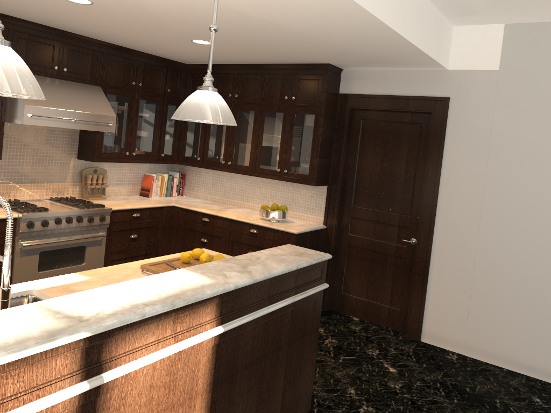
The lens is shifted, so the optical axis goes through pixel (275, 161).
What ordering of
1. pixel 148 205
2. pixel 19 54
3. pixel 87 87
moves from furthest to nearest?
1. pixel 148 205
2. pixel 87 87
3. pixel 19 54

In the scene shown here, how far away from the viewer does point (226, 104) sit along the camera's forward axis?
2.27 meters

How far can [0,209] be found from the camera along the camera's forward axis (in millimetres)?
4157

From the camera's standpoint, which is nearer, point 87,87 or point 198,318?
point 198,318

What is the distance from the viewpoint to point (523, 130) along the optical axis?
4.09 meters

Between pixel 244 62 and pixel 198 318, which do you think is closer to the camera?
pixel 198 318

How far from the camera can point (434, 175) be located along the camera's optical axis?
4.50 metres

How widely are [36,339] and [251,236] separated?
355 cm

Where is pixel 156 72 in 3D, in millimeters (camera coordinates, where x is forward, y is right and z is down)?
(5528, -1387, -1040)

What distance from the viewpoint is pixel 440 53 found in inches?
165

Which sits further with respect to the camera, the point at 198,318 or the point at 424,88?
the point at 424,88

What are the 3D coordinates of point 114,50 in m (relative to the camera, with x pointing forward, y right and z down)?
(5.02, -1.70, -1.17)

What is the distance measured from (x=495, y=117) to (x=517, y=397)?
2.27 metres

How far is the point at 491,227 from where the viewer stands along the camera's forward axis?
4.22 meters

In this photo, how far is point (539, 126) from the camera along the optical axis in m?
4.03

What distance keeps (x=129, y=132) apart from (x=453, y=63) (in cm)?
345

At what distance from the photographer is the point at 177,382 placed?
194 centimetres

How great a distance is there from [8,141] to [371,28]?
3.50 m

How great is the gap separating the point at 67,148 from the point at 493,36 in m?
4.33

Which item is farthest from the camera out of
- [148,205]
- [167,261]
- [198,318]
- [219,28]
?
[148,205]

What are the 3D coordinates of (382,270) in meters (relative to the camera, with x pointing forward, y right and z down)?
(4.86, 1.09, 1.11)

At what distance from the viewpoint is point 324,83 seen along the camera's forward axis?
4.83 m

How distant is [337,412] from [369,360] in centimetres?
92
